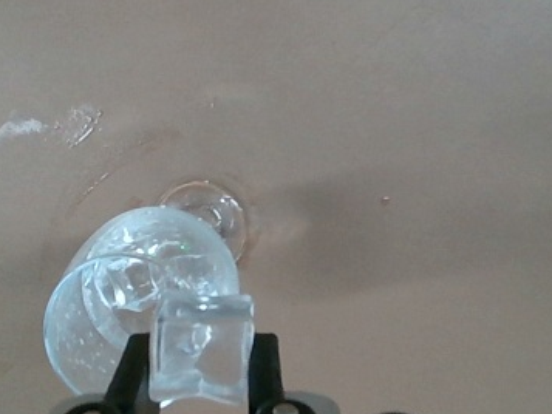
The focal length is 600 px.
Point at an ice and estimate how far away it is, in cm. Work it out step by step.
Position in the image: (201, 335)
Opposite edges: (200, 396), (204, 297)
Apparent size = √((204 - 200)² + (396 - 297)²) = 99 px
True size ≈ 2.4 cm
Depth = focal length · true size / apparent size = 600 · 2.4 / 99 = 14.5 cm
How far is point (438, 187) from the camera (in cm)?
40.7
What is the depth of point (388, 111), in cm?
40.6
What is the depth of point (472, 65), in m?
0.399
